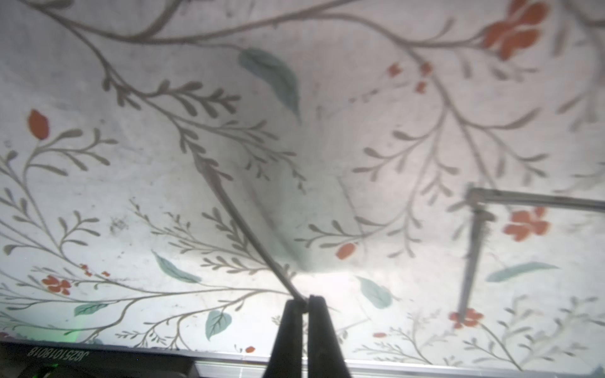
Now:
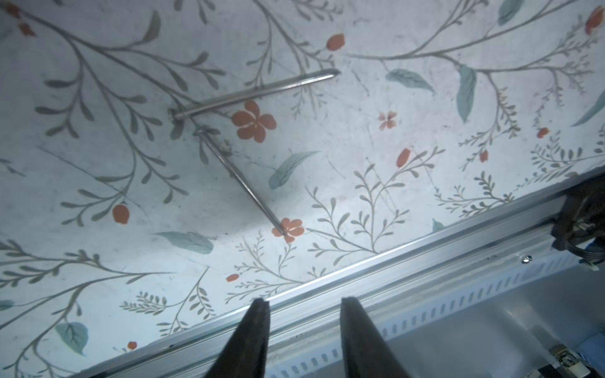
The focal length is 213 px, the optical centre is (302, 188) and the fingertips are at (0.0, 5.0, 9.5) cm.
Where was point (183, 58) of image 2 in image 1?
[523, 152]
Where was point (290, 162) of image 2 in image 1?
[524, 266]
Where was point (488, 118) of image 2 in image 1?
out of view
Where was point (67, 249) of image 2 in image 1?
[278, 259]
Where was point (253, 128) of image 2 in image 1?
[521, 228]
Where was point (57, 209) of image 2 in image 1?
[301, 228]
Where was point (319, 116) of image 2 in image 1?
[590, 241]
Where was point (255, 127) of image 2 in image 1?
[525, 228]
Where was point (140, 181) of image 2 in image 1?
[387, 232]
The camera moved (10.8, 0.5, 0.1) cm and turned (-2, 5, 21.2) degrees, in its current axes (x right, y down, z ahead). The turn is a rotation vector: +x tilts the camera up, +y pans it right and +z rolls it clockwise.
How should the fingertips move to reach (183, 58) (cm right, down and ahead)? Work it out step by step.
In image 1: (523, 152)
Lens distortion: small
Corrected for the turn = (523, 152) rotated by (2, -5, -21.2) degrees = (464, 78)
Shift in x = 464 - 183 = 281 px
Pixels from centre = 464 - 302 = 162 px
Depth = (focal length * move right - pixels from centre * move ahead) / shift = (213 * 10.8 - 162 * 0.1) / 281 = (2300.4 - 16.2) / 281 = 2284.2 / 281 = 8.1 cm
Right of the camera: about -4.5 cm
Down from the camera: about -4.7 cm
Offset = (right, down, depth) - fingertips = (-4.5, -4.7, 8.1) - (0.0, 5.0, 9.5) = (-4.5, -9.7, -1.4) cm
Would closing now pinch that exact spot? no
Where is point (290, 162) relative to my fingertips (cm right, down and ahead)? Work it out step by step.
In image 1: (524, 266)
Lens distortion: small
Corrected for the turn = (524, 266) rotated by (2, -5, -21.2) degrees = (498, 177)
Shift in x = 498 - 290 = 208 px
Pixels from centre = 498 - 302 = 196 px
Depth = (focal length * move right - pixels from centre * move ahead) / shift = (213 * 10.8 - 196 * 0.1) / 208 = (2300.4 - 19.6) / 208 = 2280.8 / 208 = 11.0 cm
Right of the camera = (x - centre x) * depth / focal length = (290 - 302) * 11.0 / 213 = -0.6 cm
Down from the camera = (y - centre y) * depth / focal length = (162 - 188) * 11.0 / 213 = -1.3 cm
Offset = (right, down, depth) - fingertips = (-0.6, -1.3, 11.0) - (0.0, 5.0, 9.5) = (-0.6, -6.3, 1.5) cm
Would closing now pinch that exact spot? no
